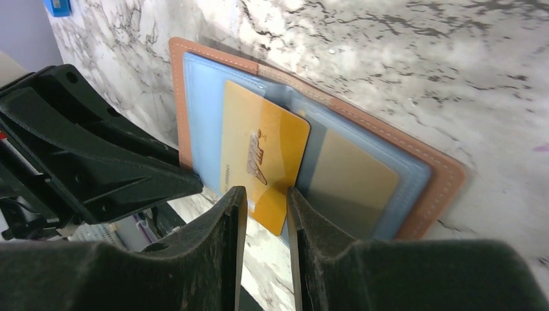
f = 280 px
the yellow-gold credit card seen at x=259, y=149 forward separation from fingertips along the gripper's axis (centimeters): 2.2
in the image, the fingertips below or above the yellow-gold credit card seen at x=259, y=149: below
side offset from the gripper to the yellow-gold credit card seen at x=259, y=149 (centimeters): left by 0.4
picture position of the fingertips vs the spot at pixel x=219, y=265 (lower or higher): higher
